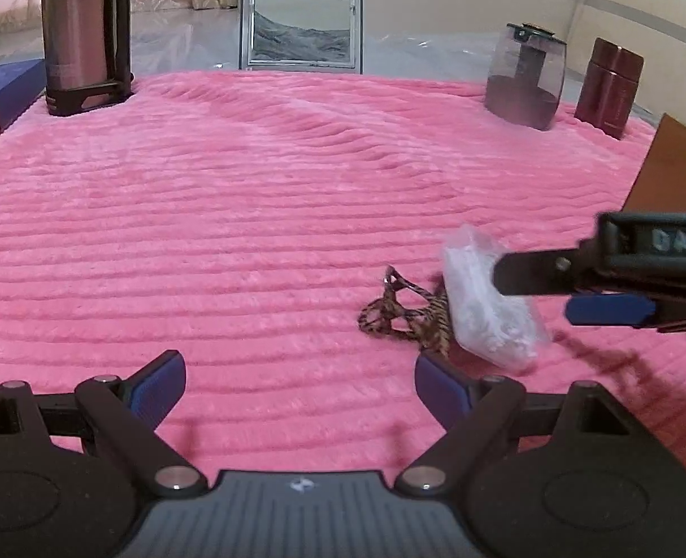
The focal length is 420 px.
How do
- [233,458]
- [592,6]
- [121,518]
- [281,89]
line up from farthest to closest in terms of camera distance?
1. [592,6]
2. [281,89]
3. [233,458]
4. [121,518]

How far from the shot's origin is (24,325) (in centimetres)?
19.6

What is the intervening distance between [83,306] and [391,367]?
0.18m

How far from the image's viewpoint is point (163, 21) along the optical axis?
1250 mm

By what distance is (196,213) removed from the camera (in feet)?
0.99

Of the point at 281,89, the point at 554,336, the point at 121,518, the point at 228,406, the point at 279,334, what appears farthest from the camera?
the point at 281,89

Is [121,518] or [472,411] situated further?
[472,411]

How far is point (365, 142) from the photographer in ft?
1.32

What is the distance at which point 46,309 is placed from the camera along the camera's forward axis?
20.8cm

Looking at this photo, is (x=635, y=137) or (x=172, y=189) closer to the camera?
(x=172, y=189)

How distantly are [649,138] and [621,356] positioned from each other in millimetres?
794

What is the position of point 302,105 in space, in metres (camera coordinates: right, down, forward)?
(-0.044, -0.195, 0.447)

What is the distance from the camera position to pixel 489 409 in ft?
0.28

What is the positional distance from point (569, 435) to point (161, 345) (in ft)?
0.65

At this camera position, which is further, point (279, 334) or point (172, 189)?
point (172, 189)

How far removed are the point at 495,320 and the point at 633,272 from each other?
0.318ft

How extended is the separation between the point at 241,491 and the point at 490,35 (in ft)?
5.06

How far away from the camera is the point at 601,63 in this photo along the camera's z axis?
612 millimetres

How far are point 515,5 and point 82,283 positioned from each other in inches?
63.38

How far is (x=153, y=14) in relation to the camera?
1.38m

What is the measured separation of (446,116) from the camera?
20.59 inches

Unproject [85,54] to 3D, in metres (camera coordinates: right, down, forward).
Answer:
(-0.330, -0.290, 0.416)

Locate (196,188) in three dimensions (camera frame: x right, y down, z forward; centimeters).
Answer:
(-12.0, -7.4, 32.7)
